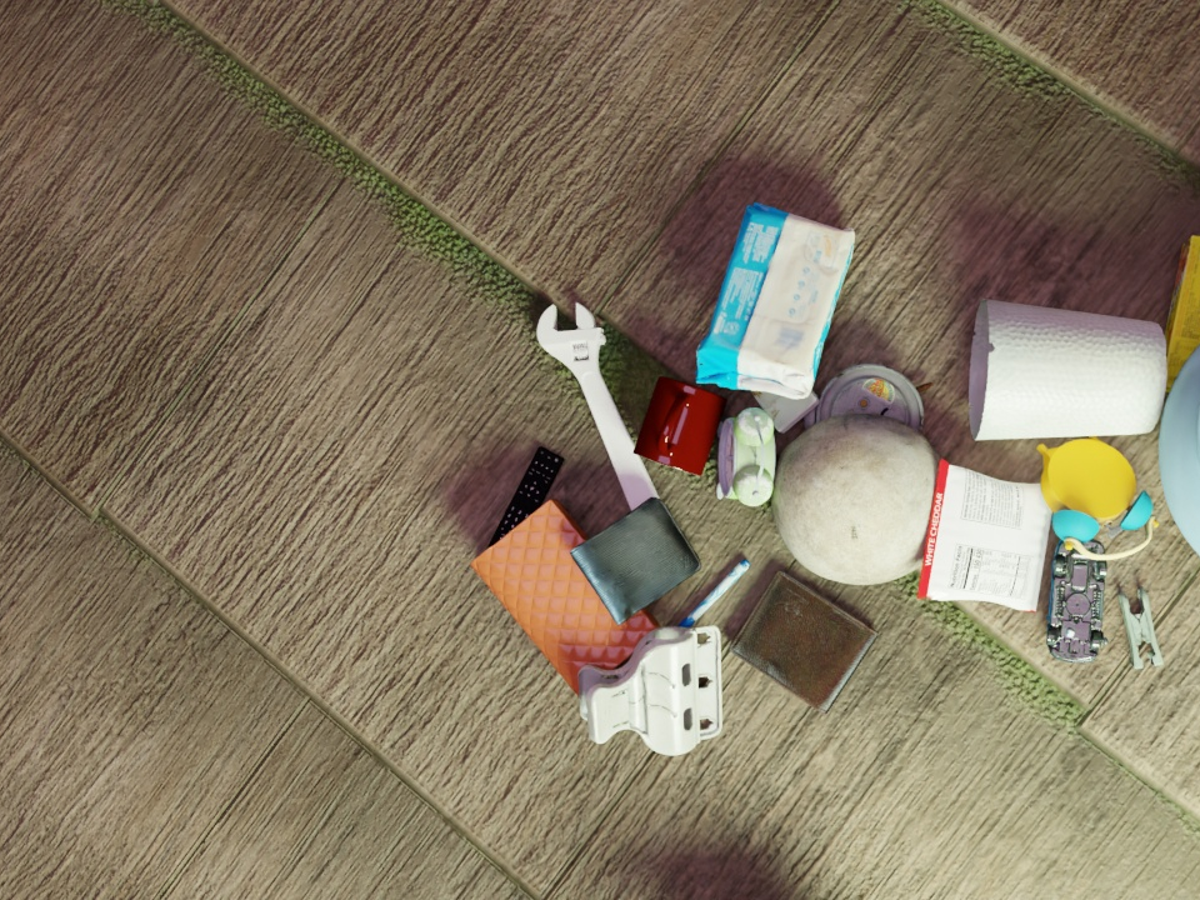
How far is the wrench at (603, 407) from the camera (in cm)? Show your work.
Edges: (552, 304), (658, 497)
True size across the line of sight ≈ 22.9 cm
Apparent size = √((658 − 552)² + (497 − 304)²) = 220 px
Focal length ≈ 1150 px
Distance from the camera = focal length × true size / apparent size = 1150 × 22.9 / 220 = 119.7 cm
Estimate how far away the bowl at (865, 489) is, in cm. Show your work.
Edges: (856, 414), (856, 585)
True size across the line of sight ≈ 16.3 cm
Apparent size = 585 − 414 = 171 px
Distance from the camera = focal length × true size / apparent size = 1150 × 16.3 / 171 = 109.6 cm
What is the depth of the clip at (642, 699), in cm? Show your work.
Edges: (579, 690), (722, 690)
True size across the line of sight ≈ 14.0 cm
Apparent size = 722 − 579 = 143 px
Distance from the camera = focal length × true size / apparent size = 1150 × 14.0 / 143 = 112.6 cm
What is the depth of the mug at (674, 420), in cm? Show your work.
Edges: (694, 385), (667, 466)
True size across the line of sight ≈ 8.4 cm
Apparent size = √((694 − 667)² + (466 − 385)²) = 85 px
Distance from the camera = focal length × true size / apparent size = 1150 × 8.4 / 85 = 113.6 cm
